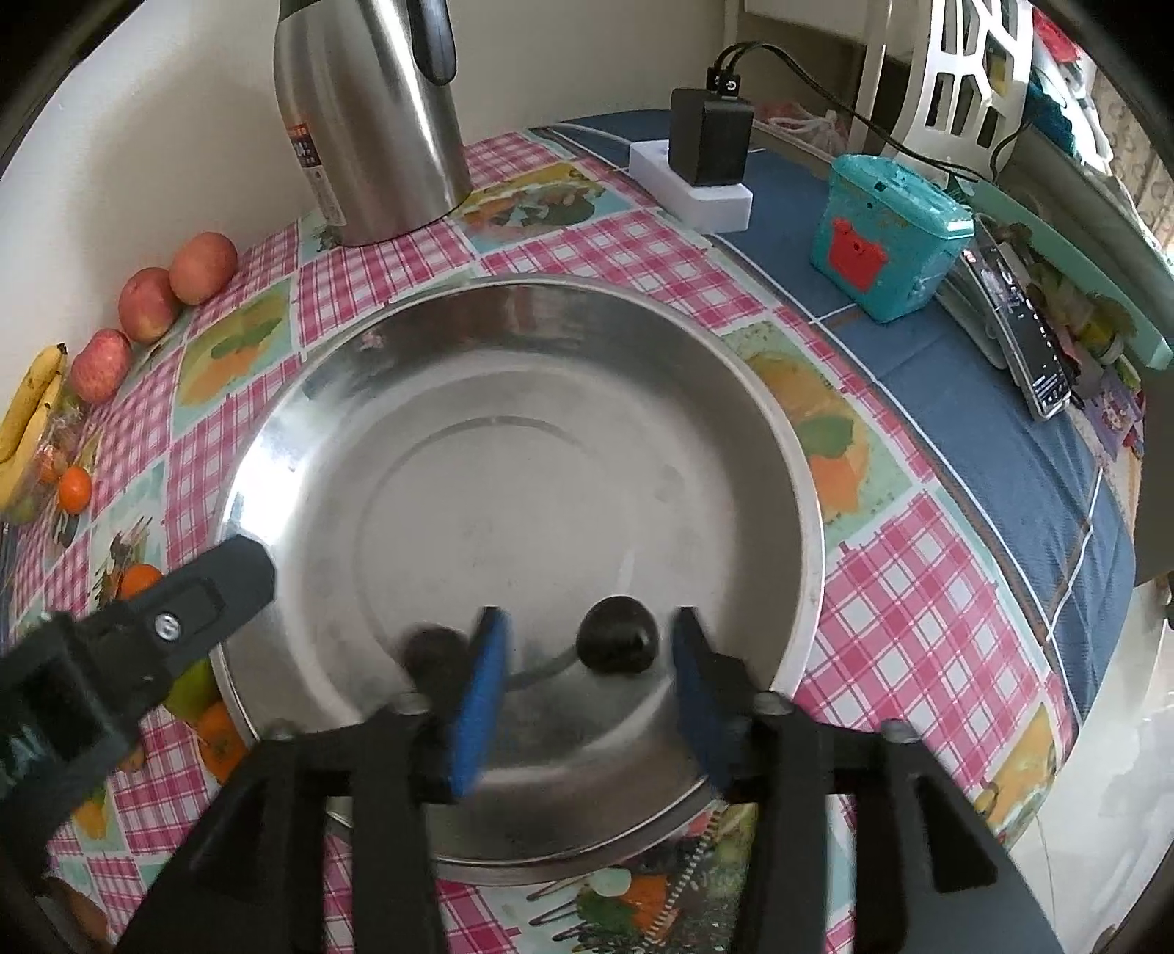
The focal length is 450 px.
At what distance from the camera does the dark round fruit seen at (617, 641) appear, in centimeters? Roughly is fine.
approximately 13 cm

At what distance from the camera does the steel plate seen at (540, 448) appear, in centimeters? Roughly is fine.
approximately 18 cm

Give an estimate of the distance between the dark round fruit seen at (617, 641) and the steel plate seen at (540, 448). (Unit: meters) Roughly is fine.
approximately 0.09 m

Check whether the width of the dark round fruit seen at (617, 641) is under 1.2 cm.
no

